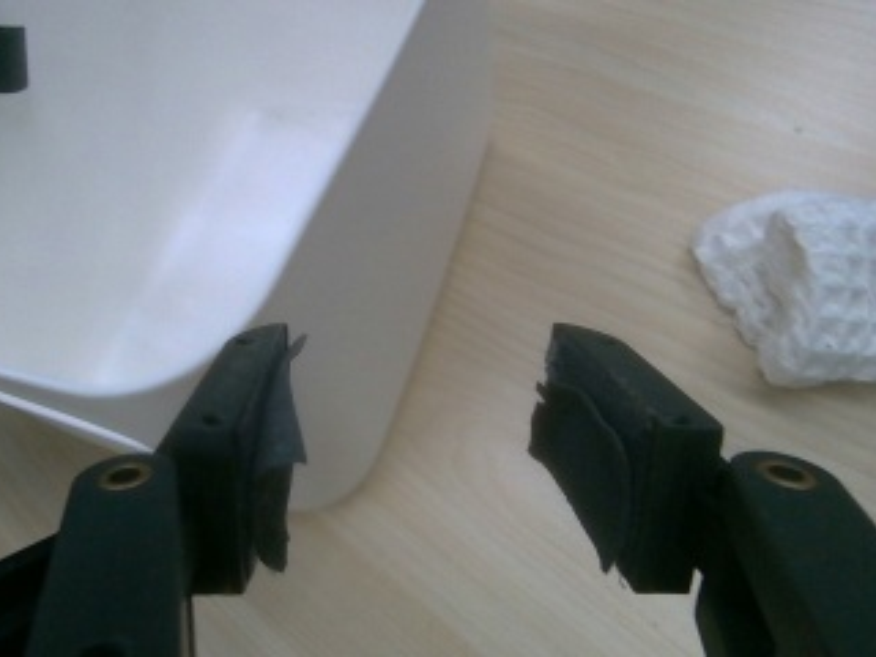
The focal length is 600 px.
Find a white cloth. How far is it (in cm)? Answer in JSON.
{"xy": [825, 264], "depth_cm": 20.8}
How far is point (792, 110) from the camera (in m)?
0.304
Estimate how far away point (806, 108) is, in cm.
30.3
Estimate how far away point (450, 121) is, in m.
0.246
